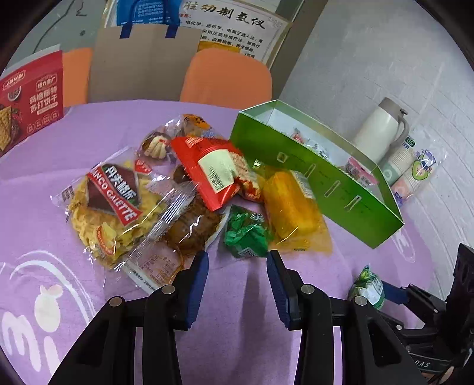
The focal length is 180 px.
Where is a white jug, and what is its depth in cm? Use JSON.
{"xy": [377, 134], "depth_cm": 39.3}
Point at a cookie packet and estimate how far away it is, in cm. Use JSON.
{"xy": [112, 206], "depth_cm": 10.6}
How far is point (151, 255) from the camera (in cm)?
12.1
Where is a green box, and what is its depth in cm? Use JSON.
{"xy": [372, 218], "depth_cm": 19.1}
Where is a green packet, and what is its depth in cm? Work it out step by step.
Location: (247, 233)
Opposite edges: (242, 257), (253, 212)
Span in the image = √((253 − 242)² + (257 − 212)²) = 46 px
Physical span ≈ 3.8 cm
Distance = focal length × physical span / span in the image = 180 × 3.8 / 46 = 14.9 cm
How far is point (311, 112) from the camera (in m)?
0.75
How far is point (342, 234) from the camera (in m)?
0.21
